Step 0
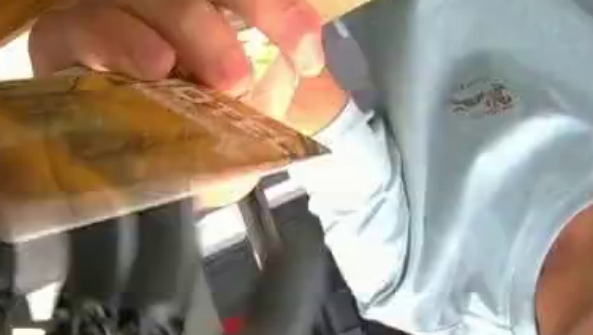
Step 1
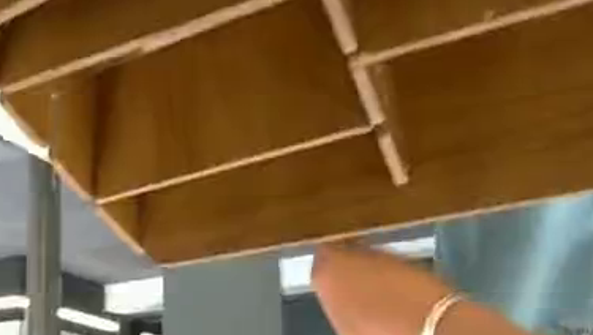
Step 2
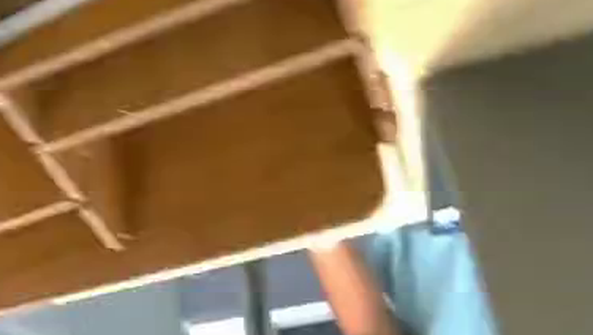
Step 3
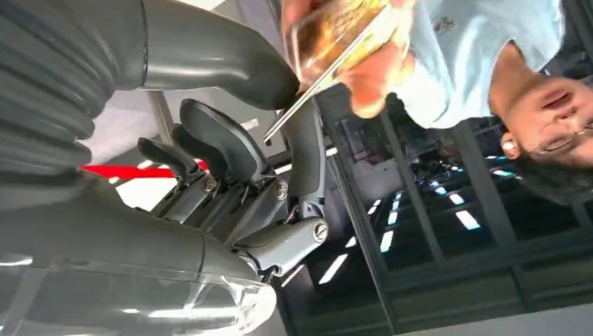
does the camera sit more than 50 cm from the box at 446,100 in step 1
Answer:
No.
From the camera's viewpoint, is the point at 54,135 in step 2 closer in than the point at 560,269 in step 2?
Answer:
Yes.
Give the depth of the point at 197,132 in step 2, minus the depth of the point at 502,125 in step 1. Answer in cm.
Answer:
3.5 cm.
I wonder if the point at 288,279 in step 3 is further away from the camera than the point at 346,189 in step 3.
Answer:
Yes.
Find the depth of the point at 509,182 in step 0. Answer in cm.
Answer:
66.9 cm.
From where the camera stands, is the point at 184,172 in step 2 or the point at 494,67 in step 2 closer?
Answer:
The point at 184,172 in step 2.
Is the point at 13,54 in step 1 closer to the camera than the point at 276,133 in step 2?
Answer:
Yes.
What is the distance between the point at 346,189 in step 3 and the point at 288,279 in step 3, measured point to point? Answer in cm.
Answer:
161.2 cm.
